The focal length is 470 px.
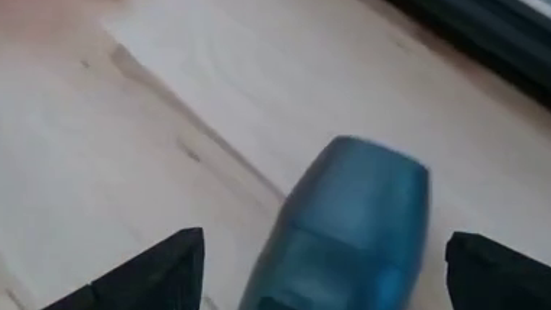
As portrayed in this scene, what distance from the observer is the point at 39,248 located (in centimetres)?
17.1

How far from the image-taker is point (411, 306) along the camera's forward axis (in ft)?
0.50

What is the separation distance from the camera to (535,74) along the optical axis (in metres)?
0.18

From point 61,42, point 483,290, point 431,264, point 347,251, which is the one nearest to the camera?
point 483,290

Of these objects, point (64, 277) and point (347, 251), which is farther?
point (64, 277)

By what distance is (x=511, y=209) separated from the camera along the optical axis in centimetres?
16.5

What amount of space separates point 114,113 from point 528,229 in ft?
0.54

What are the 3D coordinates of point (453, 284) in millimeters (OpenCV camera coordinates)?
(39, 28, 101)

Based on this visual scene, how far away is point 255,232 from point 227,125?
46mm

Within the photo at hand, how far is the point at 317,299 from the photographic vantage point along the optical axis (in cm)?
12.0

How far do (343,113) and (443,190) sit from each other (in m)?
0.05

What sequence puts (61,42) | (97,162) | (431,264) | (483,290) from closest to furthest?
(483,290) → (431,264) → (97,162) → (61,42)

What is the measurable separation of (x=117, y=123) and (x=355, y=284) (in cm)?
12.0

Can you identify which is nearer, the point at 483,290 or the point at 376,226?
the point at 483,290

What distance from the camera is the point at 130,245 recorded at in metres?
0.17

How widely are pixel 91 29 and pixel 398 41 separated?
0.14 meters

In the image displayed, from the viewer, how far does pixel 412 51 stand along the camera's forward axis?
0.643 ft

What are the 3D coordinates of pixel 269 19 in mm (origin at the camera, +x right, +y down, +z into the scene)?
(-2, -60, 209)

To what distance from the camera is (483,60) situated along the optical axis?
0.622 feet

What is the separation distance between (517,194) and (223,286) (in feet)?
0.36

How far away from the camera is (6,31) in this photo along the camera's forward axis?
0.714 feet

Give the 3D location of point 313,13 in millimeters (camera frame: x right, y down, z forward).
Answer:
(17, -62, 208)

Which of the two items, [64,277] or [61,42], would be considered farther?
[61,42]
